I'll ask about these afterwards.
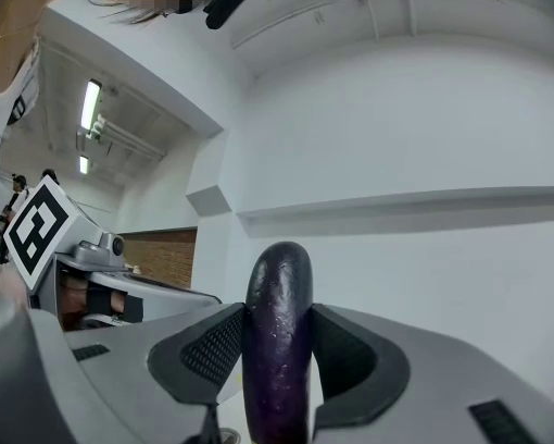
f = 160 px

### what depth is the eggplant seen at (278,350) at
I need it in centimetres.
The photo places the eggplant seen at (278,350) at a depth of 8.4 centimeters.

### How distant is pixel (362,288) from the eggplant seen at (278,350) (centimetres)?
Measured point to point, the eggplant seen at (278,350) and pixel (362,288) are 85.7 centimeters apart.

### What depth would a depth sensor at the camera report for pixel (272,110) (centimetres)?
The camera is separated from pixel (272,110) by 125.6 centimeters.

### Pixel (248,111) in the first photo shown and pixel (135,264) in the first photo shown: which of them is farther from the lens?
Comparing pixel (248,111) in the first photo shown with pixel (135,264) in the first photo shown, the object at greater depth is pixel (135,264) in the first photo shown.

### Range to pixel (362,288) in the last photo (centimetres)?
The camera is separated from pixel (362,288) in the last photo by 76.4 centimeters.

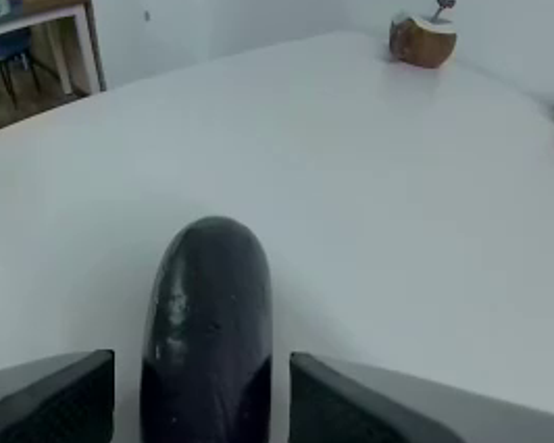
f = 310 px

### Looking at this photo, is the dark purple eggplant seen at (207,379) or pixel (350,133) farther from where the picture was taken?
Seen from the camera, of the dark purple eggplant seen at (207,379) and pixel (350,133) the further one is pixel (350,133).

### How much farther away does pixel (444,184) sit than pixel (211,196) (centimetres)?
Pixel (444,184) sits deeper in the scene than pixel (211,196), by 4.5 centimeters.

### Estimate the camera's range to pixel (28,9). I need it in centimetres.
Seen from the camera, pixel (28,9) lies at a depth of 112.9 centimeters.

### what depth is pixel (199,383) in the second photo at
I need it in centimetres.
From the look of it, pixel (199,383) in the second photo is 9.0 centimeters from the camera.

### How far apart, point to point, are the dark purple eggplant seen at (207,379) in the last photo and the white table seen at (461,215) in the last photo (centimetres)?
A string stretched from the dark purple eggplant seen at (207,379) in the last photo to the white table seen at (461,215) in the last photo would measure 19.3 centimeters.

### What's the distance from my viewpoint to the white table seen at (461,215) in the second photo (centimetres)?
Seen from the camera, the white table seen at (461,215) in the second photo lies at a depth of 20.8 centimeters.

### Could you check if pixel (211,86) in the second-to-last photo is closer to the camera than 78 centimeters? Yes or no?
no

